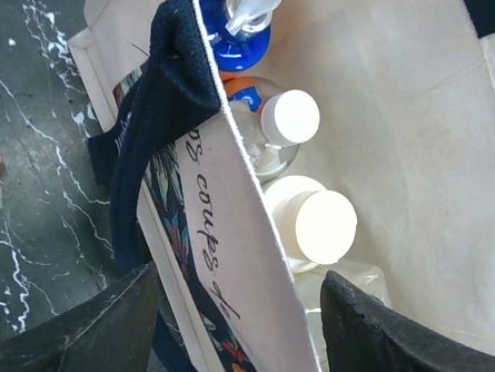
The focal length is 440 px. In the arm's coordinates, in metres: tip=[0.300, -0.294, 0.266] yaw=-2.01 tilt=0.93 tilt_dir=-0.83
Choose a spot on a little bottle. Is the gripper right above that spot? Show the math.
Little bottle: at (313, 217)
Where the gripper would land: (109, 226)
Gap right in the image ≈ 0.098 m
Gap up in the image ≈ 0.013 m
Image right, in the arm's axes = (cos(yaw), sin(yaw)) = (cos(-2.01), sin(-2.01)) = (-0.425, -0.905)
Image up, in the arm's axes = (-sin(yaw), cos(yaw)) = (0.905, -0.425)
Move = gap right × image right + gap up × image up = 0.098 × (-0.425, -0.905) + 0.013 × (0.905, -0.425) = (-0.030, -0.094) m
New position = tip + move = (0.300, -0.294) + (-0.030, -0.094) = (0.270, -0.388) m
Distance to move = √((-0.030)² + (-0.094)²) = 0.099 m
Lined up (within 0.02 m)? 0.099 ≥ 0.02, so no
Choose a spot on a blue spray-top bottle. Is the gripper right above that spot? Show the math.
Blue spray-top bottle: at (236, 9)
Where the gripper would land: (109, 226)
Gap right in the image ≈ 0.037 m
Gap up in the image ≈ 0.123 m
Image right, in the arm's axes = (cos(yaw), sin(yaw)) = (cos(-2.01), sin(-2.01)) = (-0.425, -0.905)
Image up, in the arm's axes = (-sin(yaw), cos(yaw)) = (0.905, -0.425)
Move = gap right × image right + gap up × image up = 0.037 × (-0.425, -0.905) + 0.123 × (0.905, -0.425) = (0.096, -0.086) m
New position = tip + move = (0.300, -0.294) + (0.096, -0.086) = (0.396, -0.380) m
Distance to move = √(0.096² + (-0.086)²) = 0.129 m
Lined up (within 0.02 m)? 0.129 ≥ 0.02, so no
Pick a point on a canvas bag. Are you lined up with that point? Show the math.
Canvas bag: at (419, 61)
Where the gripper would land: (109, 226)
Gap right in the image ≈ 0.148 m
Gap up in the image ≈ 0.106 m
Image right, in the arm's axes = (cos(yaw), sin(yaw)) = (cos(-2.01), sin(-2.01)) = (-0.425, -0.905)
Image up, in the arm's axes = (-sin(yaw), cos(yaw)) = (0.905, -0.425)
Move = gap right × image right + gap up × image up = 0.148 × (-0.425, -0.905) + 0.106 × (0.905, -0.425) = (0.033, -0.179) m
New position = tip + move = (0.300, -0.294) + (0.033, -0.179) = (0.333, -0.473) m
Distance to move = √(0.033² + (-0.179)²) = 0.182 m
Lined up (within 0.02 m)? 0.182 ≥ 0.02, so no
